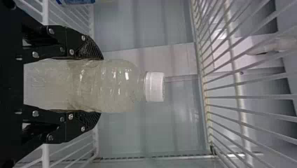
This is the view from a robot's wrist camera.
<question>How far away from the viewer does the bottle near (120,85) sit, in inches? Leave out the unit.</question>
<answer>5.6</answer>
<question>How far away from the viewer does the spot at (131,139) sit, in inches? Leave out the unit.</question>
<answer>15.2</answer>
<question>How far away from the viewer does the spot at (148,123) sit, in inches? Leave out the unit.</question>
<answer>15.3</answer>
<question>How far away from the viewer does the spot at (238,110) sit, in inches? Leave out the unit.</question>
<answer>7.9</answer>
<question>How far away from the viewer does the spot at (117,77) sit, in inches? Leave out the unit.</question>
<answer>5.6</answer>
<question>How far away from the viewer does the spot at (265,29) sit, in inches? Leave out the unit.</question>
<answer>14.8</answer>
